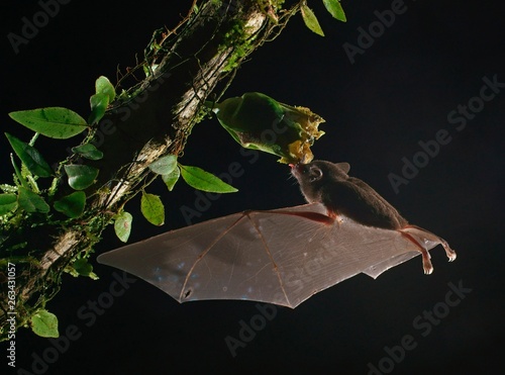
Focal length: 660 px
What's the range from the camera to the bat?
35.7 centimeters.

